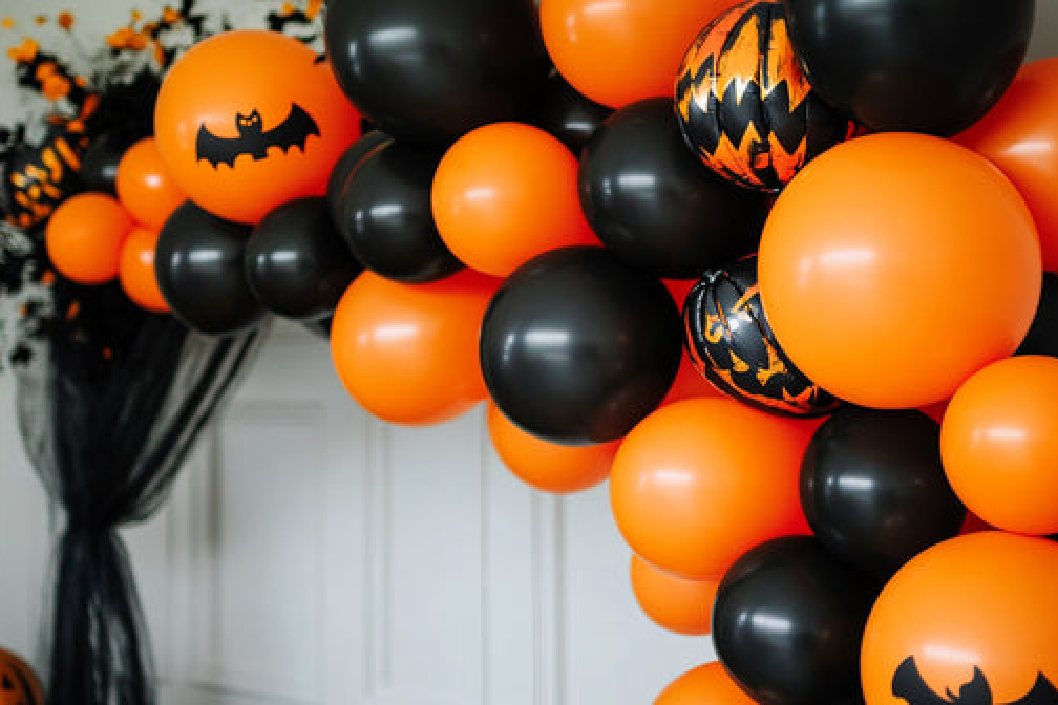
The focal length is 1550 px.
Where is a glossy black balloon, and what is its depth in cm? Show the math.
Pixel: (580, 345)
Endpoints: (485, 380), (676, 311)
Apparent span = sqrt((676 - 485)**2 + (380 - 311)**2) = 203 px
Real span ~ 22.2 cm
Distance = focal length * real span / apparent span = 1550 * 22.2 / 203 = 169.5 cm
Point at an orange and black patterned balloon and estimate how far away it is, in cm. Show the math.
Pixel: (746, 345)
Endpoints: (697, 282), (798, 416)
Apparent span = sqrt((798 - 697)**2 + (416 - 282)**2) = 168 px
Real span ~ 17.7 cm
Distance = focal length * real span / apparent span = 1550 * 17.7 / 168 = 163.3 cm
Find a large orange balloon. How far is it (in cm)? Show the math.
Pixel: (899, 269)
Endpoints: (767, 313), (1031, 223)
Apparent span = sqrt((1031 - 767)**2 + (313 - 223)**2) = 279 px
Real span ~ 25.9 cm
Distance = focal length * real span / apparent span = 1550 * 25.9 / 279 = 143.9 cm
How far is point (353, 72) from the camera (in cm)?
181.9
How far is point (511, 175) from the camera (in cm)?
175.6
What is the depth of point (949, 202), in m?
1.425
